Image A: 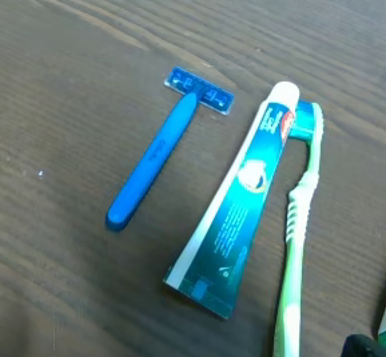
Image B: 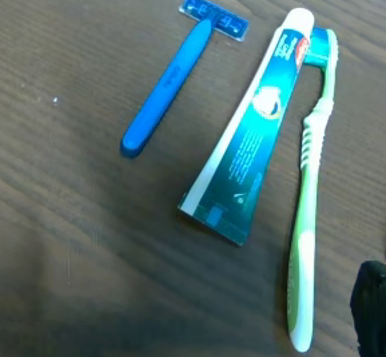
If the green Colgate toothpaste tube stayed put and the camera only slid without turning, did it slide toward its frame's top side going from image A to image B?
no

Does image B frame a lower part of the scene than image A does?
yes

